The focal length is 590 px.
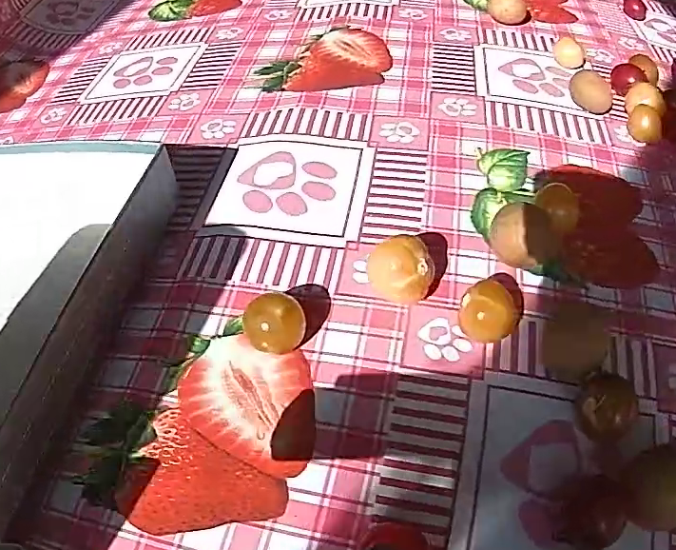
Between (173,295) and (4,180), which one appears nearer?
(173,295)

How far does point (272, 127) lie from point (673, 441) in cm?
23.2

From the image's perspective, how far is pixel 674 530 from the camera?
156 mm

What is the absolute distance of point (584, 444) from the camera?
0.583ft

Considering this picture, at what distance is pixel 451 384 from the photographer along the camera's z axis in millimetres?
195

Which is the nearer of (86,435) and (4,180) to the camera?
(86,435)

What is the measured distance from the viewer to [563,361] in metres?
0.184

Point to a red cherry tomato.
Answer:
[396,543]

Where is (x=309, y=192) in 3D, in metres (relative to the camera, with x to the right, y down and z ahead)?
(-0.012, -0.037, 0.263)

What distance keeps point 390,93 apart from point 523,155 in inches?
3.24

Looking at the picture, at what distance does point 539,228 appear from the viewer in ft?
0.702

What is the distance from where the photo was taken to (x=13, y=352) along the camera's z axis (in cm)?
21.5

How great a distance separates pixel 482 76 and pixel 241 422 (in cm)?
24.4

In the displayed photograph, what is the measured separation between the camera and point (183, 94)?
0.337 metres

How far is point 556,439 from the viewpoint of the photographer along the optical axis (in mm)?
180

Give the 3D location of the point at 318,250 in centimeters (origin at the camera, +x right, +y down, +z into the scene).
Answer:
(-0.8, -1.0, 24.0)

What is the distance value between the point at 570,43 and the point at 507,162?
0.121m

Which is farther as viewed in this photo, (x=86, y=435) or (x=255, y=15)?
(x=255, y=15)
